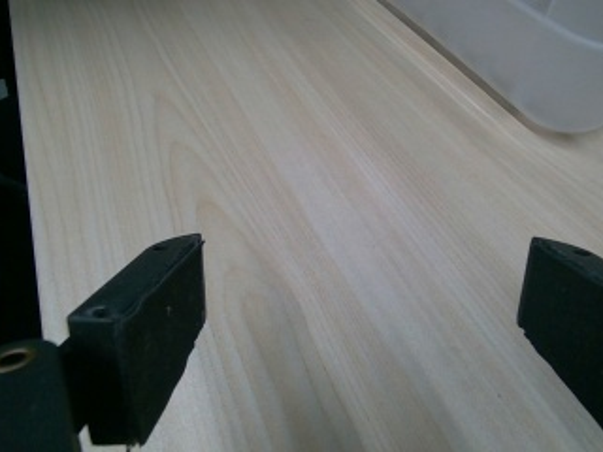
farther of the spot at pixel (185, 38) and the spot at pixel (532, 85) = The spot at pixel (185, 38)
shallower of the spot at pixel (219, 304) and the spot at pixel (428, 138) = The spot at pixel (219, 304)
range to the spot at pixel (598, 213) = 16.2 centimeters
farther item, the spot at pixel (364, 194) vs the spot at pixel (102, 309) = The spot at pixel (364, 194)
